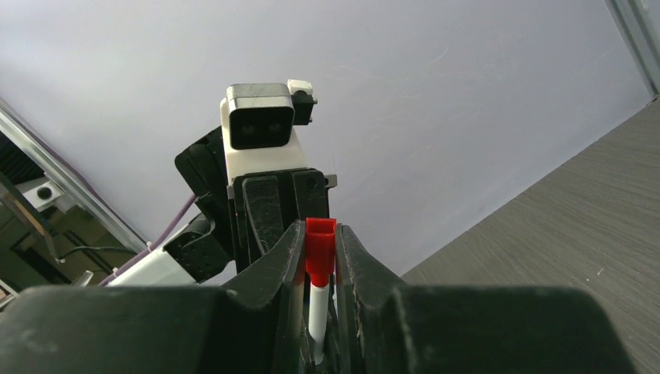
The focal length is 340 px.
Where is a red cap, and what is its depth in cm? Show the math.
Location: (319, 226)
Edge pixels: (318, 287), (320, 218)
Size in pixels = √((320 − 318)² + (287 − 218)²) = 69 px
True size ≈ 2.9 cm
Depth = focal length × true size ÷ size in pixels = 340 × 2.9 ÷ 69 = 14.3 cm
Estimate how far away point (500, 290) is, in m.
0.034
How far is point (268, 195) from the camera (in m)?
0.218
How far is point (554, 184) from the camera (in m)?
0.591
